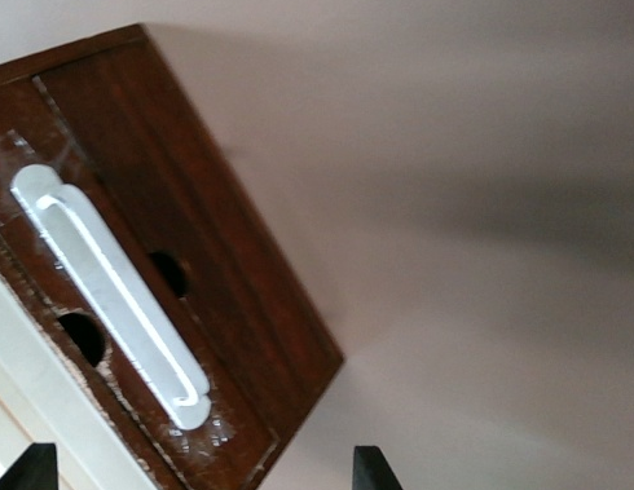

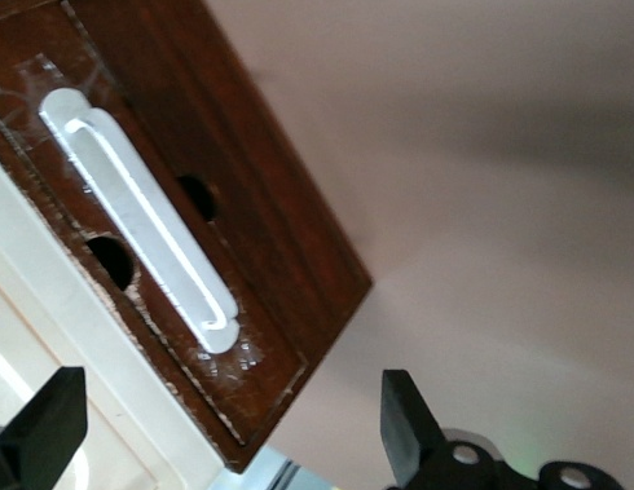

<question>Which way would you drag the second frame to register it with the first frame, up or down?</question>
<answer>down</answer>
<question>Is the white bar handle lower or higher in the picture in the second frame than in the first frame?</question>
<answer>higher</answer>
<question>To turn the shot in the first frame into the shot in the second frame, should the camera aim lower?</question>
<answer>yes</answer>
